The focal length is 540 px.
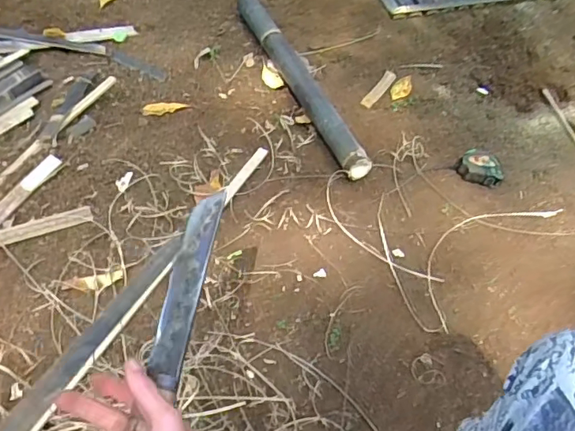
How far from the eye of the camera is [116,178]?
3.354 ft

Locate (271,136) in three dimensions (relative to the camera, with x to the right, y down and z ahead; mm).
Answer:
(-36, -172, 1181)

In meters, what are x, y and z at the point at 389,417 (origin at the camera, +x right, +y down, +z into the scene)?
(0.153, 0.302, 0.809)

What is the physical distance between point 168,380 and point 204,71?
993 millimetres

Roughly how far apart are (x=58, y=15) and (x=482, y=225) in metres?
1.15

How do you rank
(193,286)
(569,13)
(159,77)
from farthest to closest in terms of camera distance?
(569,13) → (159,77) → (193,286)

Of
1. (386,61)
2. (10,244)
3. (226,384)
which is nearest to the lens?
(226,384)

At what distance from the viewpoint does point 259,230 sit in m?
1.01

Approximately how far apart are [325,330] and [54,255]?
480 millimetres

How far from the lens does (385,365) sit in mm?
860

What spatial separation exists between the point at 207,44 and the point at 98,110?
394 mm

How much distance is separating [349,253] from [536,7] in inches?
44.54

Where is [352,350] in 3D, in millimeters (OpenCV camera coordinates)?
(105, 217, 871)

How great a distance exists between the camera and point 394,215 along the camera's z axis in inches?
41.11

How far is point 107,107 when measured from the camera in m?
1.14

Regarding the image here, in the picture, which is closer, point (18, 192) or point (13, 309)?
point (13, 309)

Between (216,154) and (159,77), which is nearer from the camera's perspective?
(216,154)

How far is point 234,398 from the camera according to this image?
2.587ft

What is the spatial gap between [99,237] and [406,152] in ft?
2.12

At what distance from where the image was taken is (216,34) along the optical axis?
4.694 ft

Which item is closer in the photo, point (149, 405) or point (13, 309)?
point (149, 405)

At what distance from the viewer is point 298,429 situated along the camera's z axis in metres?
0.79

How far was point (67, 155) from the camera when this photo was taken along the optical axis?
1.02 m
